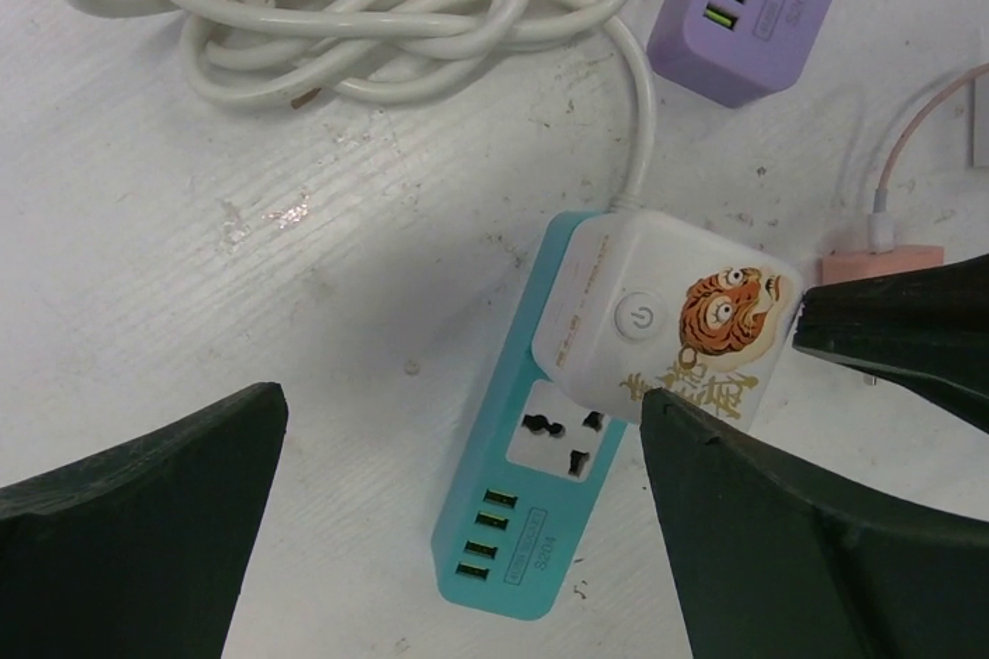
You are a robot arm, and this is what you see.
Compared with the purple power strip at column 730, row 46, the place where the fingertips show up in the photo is lower.
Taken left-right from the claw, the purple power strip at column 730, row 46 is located 9.1 centimetres to the right.
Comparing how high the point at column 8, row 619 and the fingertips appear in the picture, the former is lower.
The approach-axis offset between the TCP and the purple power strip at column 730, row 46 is 13.0 centimetres.
